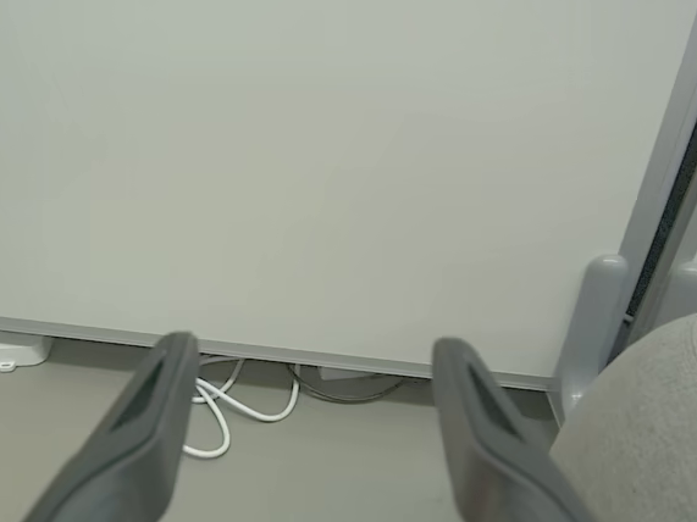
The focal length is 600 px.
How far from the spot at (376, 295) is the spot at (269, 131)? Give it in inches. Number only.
8.3
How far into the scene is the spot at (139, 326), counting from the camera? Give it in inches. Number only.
28.4
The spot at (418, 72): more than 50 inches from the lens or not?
no
